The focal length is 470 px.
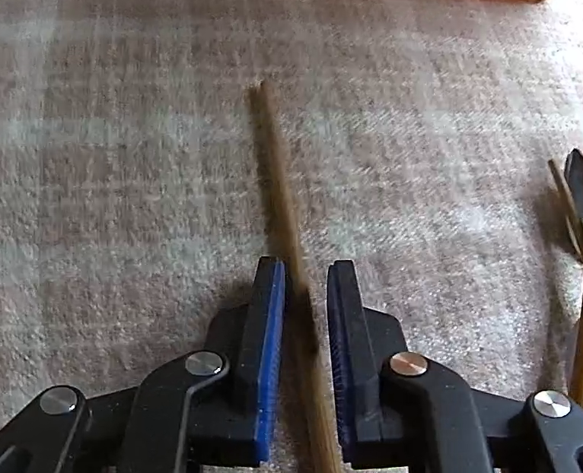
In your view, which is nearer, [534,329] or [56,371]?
[56,371]

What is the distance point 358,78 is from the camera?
0.534 ft

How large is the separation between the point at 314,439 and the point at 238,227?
0.211 ft

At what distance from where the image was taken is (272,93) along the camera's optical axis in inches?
5.88

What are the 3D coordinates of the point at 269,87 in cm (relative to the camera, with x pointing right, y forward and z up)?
(-0.7, 15.0, 4.9)

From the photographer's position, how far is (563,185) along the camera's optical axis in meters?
0.165

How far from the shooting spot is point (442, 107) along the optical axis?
0.172 m

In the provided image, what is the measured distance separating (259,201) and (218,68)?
48mm

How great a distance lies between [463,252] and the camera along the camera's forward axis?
0.509ft

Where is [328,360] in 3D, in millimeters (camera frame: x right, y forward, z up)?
(10, 130, -35)

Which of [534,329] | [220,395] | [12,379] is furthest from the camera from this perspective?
[534,329]

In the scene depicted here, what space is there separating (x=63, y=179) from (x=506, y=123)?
0.170 metres

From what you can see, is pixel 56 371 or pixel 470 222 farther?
pixel 470 222

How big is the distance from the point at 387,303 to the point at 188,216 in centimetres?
6.5

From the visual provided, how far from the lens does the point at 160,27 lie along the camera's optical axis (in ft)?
0.473

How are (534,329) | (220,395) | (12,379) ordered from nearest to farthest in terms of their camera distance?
(220,395) < (12,379) < (534,329)

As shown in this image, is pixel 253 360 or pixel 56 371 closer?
pixel 253 360

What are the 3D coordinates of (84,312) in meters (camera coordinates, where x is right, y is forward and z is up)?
(-0.055, 0.116, -0.022)

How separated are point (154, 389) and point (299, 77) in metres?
0.118

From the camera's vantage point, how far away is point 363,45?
0.552 feet

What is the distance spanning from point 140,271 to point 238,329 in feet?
0.137

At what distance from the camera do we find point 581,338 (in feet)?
0.466

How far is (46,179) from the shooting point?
0.396 feet
